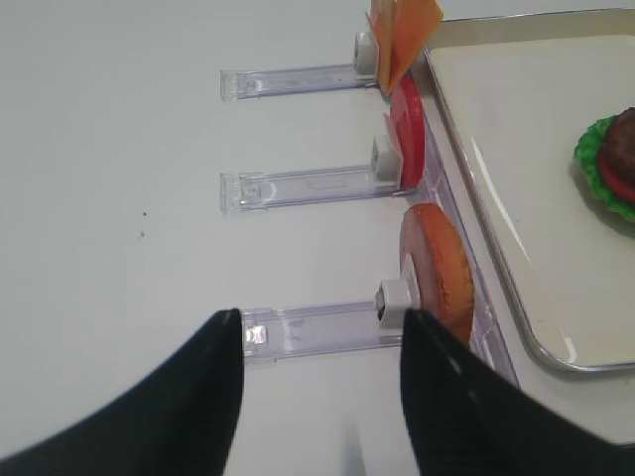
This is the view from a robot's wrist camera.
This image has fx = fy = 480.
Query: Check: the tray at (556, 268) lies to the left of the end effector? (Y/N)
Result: N
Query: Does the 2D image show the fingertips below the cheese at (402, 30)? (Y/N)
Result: Y.
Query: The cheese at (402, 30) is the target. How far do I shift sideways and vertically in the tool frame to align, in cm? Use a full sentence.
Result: In the gripper frame, pointing the fingers straight at the cheese at (402, 30) calls for a shift of 7.4 centimeters to the right and 6.6 centimeters up.
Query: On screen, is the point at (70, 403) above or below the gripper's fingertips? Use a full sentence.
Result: In the picture, the point at (70, 403) is below the gripper's fingertips.
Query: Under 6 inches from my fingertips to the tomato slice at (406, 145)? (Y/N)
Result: N
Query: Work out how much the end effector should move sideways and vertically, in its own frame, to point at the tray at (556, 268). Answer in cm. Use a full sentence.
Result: The alignment correction needed for the tray at (556, 268) in the end effector's frame is 17.3 centimeters to the right and 9.5 centimeters down.
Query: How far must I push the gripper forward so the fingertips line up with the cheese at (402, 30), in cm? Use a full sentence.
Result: The cheese at (402, 30) lies ahead of the gripper tips, along the gripper axis, by 34.6 centimeters.
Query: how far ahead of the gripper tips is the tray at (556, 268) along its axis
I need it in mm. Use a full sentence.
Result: Along the tool axis, the tray at (556, 268) sits beyond the tool tip by 213 millimeters.
